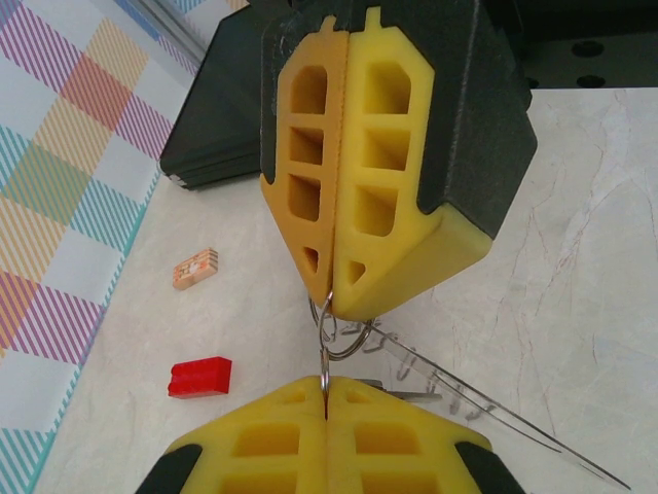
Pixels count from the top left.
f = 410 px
What depth does the camera see the surface at (16,189) at? Give it in inches. No need to be exact.
21 inches.
What is the direct line distance between the surface at (344,245) and the surface at (42,39)? Give it in inches. No need to be exact.
28 inches.
Between the surface at (442,237) and the surface at (170,231), which is further from where the shot was taken?
The surface at (170,231).
What's the depth of the surface at (344,245) in this frame? Give it in inches. No need to be exact.
3 inches.
For this image, is the camera closer to the surface at (314,418) or not, when compared with the surface at (631,286)?
Yes.
Distance of the surface at (42,39) from the lens? Give it in inches. No need to be exact.
23 inches.
